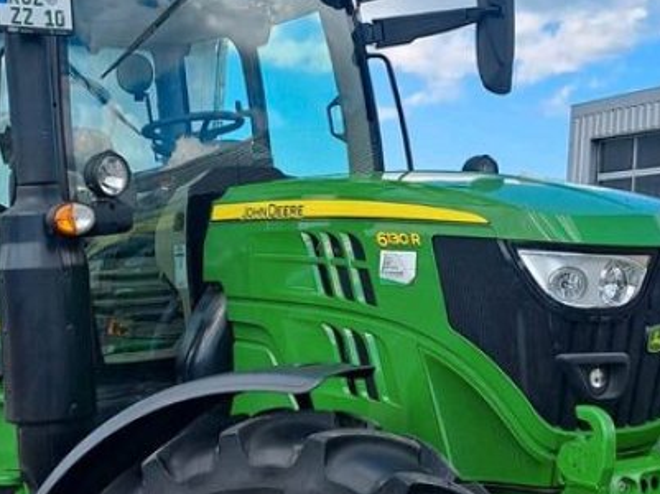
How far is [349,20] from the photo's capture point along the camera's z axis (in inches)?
158

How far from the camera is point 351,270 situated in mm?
3007

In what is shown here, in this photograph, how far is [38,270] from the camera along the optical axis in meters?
3.09

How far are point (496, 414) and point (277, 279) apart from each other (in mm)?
697

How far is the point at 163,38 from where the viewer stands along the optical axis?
140 inches

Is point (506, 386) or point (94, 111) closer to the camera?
point (506, 386)

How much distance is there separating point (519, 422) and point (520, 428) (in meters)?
0.02

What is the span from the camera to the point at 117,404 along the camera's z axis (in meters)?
3.32

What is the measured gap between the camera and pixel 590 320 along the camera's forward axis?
2.92 m

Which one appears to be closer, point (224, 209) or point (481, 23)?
point (224, 209)

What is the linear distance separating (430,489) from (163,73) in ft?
5.45

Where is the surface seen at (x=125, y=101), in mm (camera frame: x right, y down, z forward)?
(-599, -427, 3468)

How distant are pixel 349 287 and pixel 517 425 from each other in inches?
21.5

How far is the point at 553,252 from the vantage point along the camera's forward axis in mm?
2892

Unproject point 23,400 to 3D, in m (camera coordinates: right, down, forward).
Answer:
(-0.81, 0.41, 3.10)

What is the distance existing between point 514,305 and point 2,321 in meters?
1.35

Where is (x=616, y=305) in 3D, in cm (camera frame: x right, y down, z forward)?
(72, 15, 296)

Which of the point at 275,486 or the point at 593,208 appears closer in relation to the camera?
the point at 275,486

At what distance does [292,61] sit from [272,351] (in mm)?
1134

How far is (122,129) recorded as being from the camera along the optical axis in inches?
136

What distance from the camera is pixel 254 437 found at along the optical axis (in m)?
2.62

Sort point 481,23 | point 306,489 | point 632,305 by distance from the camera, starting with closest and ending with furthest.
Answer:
point 306,489 < point 632,305 < point 481,23

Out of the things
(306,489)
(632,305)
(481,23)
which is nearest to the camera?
(306,489)
